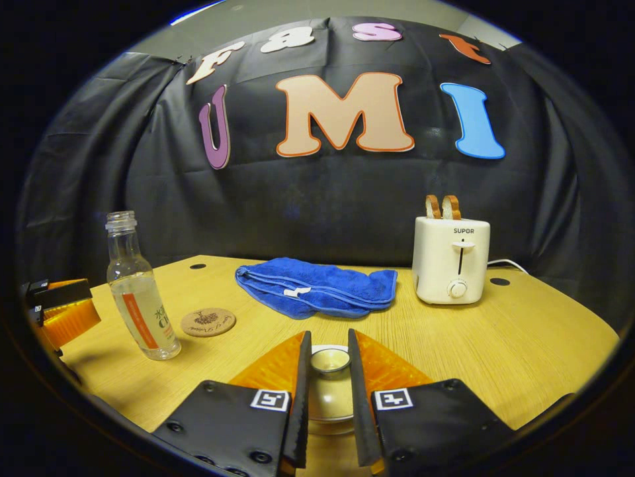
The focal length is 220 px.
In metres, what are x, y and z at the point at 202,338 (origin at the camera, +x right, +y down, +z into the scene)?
(-0.174, 0.164, 0.251)

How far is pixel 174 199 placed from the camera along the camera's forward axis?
1.947 feet

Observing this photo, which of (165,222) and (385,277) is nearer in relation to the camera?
(385,277)

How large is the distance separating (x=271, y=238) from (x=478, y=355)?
25.18 inches

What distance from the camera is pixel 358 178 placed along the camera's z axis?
57.4 centimetres

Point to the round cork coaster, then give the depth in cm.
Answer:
(209, 322), 29.0 cm

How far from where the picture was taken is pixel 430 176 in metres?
0.52

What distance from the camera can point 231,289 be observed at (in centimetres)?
45.9

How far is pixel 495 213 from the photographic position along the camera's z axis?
470 millimetres

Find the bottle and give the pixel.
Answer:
(139, 298)

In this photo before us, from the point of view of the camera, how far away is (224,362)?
0.676ft

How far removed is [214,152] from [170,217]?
0.29 metres

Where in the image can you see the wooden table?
(503,338)

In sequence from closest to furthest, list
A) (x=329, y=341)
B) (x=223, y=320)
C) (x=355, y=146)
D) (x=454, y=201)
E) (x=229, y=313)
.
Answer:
(x=329, y=341), (x=223, y=320), (x=229, y=313), (x=454, y=201), (x=355, y=146)

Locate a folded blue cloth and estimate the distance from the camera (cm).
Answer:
[318,288], 42.8 cm

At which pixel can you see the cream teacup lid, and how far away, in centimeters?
(330,363), 10.8 centimeters

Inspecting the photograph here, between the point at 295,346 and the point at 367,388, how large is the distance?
0.209 ft

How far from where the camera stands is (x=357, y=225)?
0.61 m

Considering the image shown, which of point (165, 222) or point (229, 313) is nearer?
point (229, 313)

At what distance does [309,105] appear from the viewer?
536mm

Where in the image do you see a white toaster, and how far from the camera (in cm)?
(450,262), 32.9 cm

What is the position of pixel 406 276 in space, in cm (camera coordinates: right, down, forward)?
(24.9, 12.1, 55.3)

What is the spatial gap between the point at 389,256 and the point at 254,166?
0.52m
